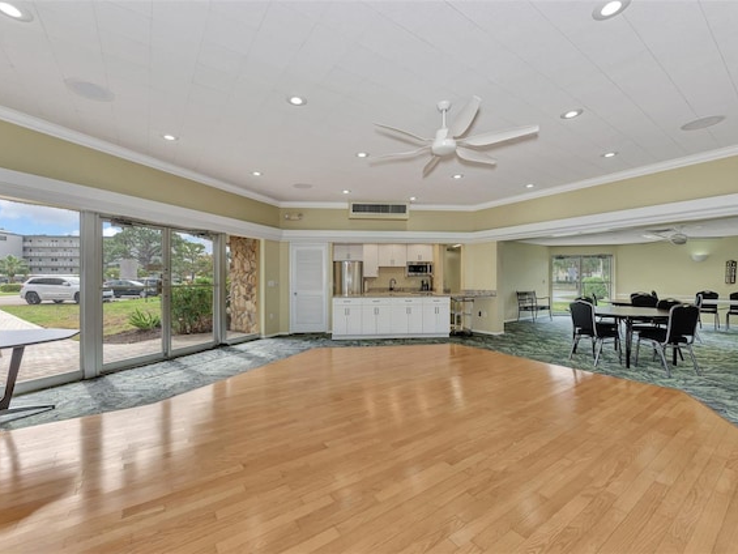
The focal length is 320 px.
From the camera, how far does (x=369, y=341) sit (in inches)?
268

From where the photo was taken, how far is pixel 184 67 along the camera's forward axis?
277cm

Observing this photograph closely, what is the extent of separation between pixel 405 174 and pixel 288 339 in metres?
4.18

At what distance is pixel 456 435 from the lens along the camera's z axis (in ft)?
8.23

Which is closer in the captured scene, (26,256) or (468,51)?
(468,51)

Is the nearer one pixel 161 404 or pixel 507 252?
pixel 161 404

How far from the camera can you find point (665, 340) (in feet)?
15.0

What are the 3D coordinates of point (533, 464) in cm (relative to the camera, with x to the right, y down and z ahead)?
(111, 126, 212)

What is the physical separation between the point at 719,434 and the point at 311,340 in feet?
19.4

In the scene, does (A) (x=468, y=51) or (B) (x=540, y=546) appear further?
(A) (x=468, y=51)

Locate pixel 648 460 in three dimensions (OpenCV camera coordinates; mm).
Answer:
(1922, 1261, 2165)

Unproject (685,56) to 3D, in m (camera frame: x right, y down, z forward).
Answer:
(2.58, -1.80, 2.57)

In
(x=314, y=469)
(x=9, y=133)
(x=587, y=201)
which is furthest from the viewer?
(x=587, y=201)

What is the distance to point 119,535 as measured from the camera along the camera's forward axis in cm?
155

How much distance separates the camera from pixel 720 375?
437 cm

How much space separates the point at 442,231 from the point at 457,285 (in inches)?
82.4

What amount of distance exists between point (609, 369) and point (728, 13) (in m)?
4.18

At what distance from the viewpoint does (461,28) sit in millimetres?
2298

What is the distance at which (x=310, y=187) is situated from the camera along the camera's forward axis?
6.32 m

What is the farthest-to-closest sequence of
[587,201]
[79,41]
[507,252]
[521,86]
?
[507,252] → [587,201] → [521,86] → [79,41]

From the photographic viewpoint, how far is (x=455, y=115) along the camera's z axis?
3.45m

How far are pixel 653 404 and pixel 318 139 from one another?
4.77 metres

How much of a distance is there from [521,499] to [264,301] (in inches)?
240
